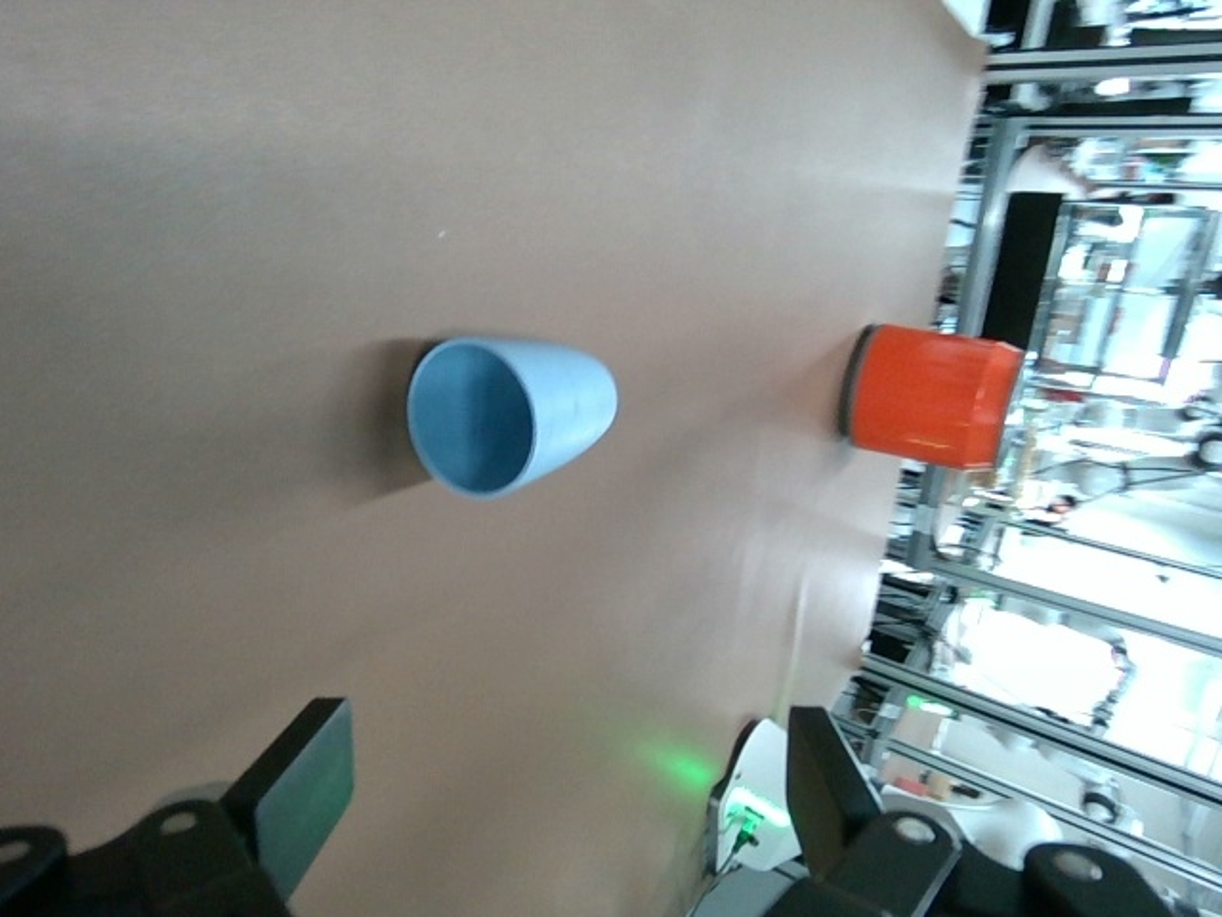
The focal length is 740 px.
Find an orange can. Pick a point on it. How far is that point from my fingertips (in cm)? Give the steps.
Where the fingertips would meet: at (570, 746), depth ≈ 16.4 cm
Orange can: at (927, 396), depth ≈ 93.0 cm
Ahead = object depth - fingertip depth = 93.0 - 16.4 = 76.6 cm
Right of the fingertips ≈ 40.1 cm
Down from the fingertips ≈ -15.1 cm
Straight-line distance = √(ahead² + right² + down²) = √(76.6² + 40.1² + (-15.1)²) = 87.8 cm
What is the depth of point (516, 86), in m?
0.382
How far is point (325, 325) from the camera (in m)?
0.322
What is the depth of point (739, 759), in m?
0.975
